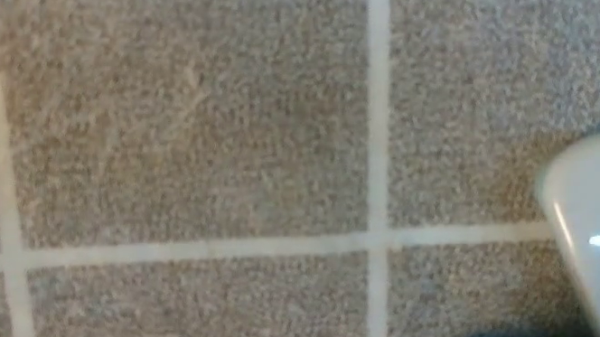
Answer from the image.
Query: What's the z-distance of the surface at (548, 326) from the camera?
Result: 11.3 centimeters
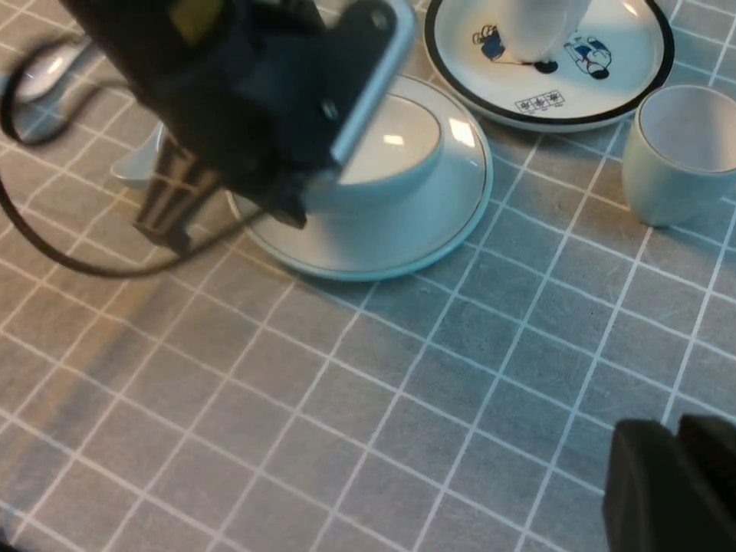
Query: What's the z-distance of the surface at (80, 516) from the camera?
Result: 38.5 centimeters
